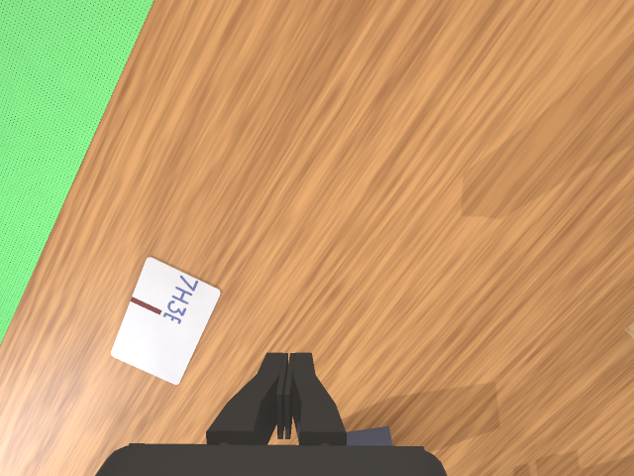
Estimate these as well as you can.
Prompt: So how far away from us is the card seen at x=164, y=320 in this picture, in millimetres? Return JSON.
Response: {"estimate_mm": 235}

Prompt: From where this photo was taken, how far away is the spot at x=84, y=392, in millimetres? Return JSON.
Response: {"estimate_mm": 256}

Prompt: By how much does the camera's distance to the spot at x=9, y=389 exceed its distance to the spot at x=559, y=326, in millimetres? Return JSON.
Response: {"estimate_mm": 36}

